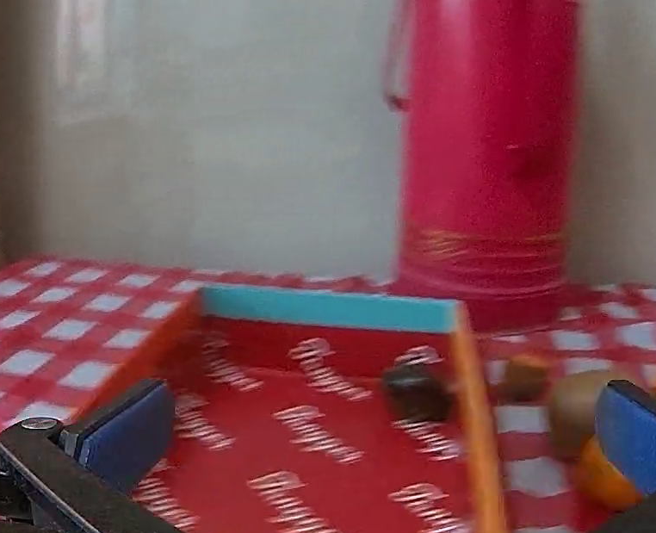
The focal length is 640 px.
the tray lettering seen at (x=319, y=445) to the point at (x=91, y=218) dist - 46.5 cm
lens-to-tray lettering seen at (x=319, y=445) distance - 34.1 cm
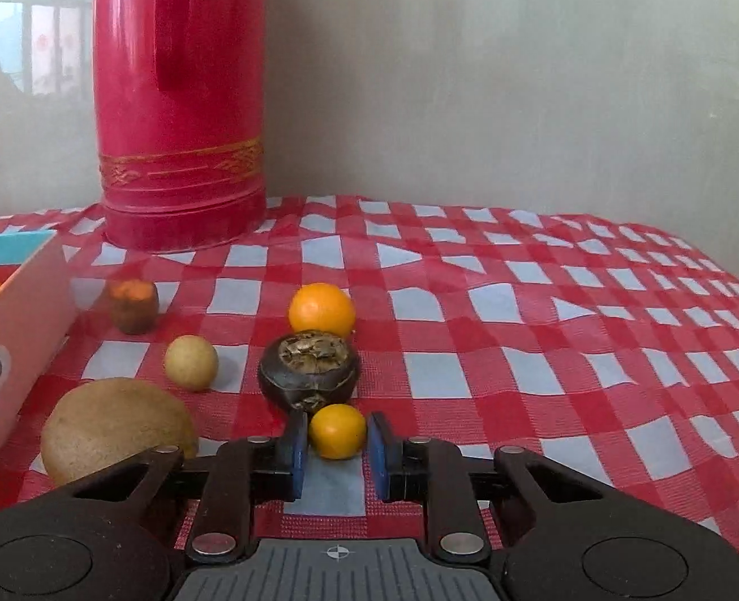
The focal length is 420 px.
the tall red thermos seen at (x=177, y=87) to the brown-orange fruit seen at (x=133, y=306) dist - 15.3 cm
lens-to-small orange kumquat seen at (x=337, y=431) distance - 15.2 cm
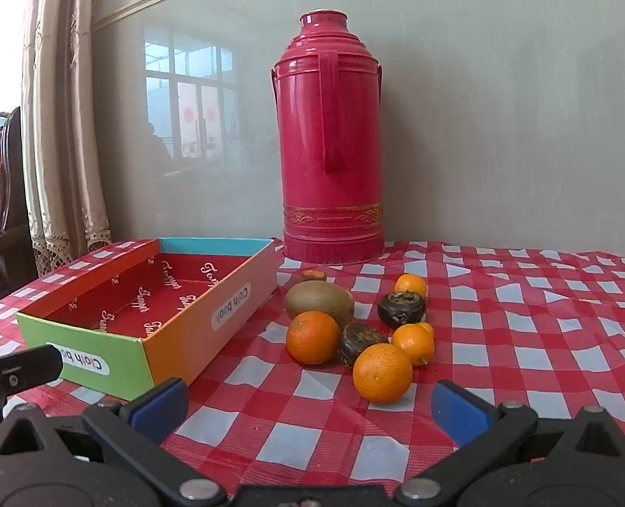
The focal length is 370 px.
the table seen at (x=573, y=335) to the kiwi seen at (x=320, y=302) dist - 24.2 cm
lens-to-kiwi seen at (x=320, y=302) distance - 30.3 cm
